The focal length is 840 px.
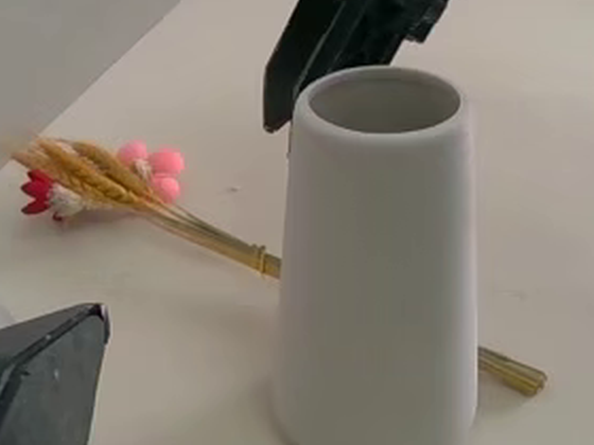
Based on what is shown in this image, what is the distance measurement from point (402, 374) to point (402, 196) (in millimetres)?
67

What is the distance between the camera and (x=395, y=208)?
0.259 meters

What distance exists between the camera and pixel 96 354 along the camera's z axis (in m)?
0.099

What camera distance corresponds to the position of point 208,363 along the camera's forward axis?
1.194ft

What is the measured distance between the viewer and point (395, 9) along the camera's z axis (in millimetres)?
369

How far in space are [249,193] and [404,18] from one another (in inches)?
5.74

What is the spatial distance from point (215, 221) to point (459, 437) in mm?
195

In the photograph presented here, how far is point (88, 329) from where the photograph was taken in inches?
3.78

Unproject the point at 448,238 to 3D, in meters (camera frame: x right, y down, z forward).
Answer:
(0.049, 0.005, 0.271)

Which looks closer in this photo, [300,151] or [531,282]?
[300,151]

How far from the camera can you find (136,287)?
1.349 feet

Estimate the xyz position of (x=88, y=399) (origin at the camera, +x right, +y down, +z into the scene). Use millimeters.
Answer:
(-24, 20, 95)

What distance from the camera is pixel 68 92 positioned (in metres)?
0.617

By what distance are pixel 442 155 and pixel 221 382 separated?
153 millimetres

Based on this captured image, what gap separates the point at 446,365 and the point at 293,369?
0.055m

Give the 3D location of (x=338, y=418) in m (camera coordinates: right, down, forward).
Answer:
(0.015, 0.071, 0.298)

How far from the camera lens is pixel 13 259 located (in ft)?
1.429

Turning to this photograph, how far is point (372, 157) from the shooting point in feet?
0.825

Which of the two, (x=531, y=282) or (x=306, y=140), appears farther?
(x=531, y=282)

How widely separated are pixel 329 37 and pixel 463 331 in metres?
0.148
